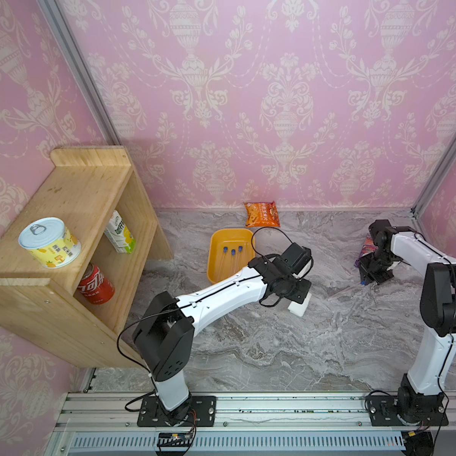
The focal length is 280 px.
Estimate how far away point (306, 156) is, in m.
1.05
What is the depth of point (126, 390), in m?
0.80
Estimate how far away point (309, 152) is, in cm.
104.5
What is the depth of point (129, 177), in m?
0.72
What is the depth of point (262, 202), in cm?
120.7
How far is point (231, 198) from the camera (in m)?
1.21
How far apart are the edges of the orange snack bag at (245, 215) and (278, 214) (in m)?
0.14
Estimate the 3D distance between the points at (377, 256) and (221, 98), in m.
0.69
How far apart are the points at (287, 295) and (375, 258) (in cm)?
30.2
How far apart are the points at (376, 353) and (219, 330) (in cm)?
48.7
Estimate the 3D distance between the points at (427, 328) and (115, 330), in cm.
70.2
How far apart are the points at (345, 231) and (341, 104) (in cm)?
48.4
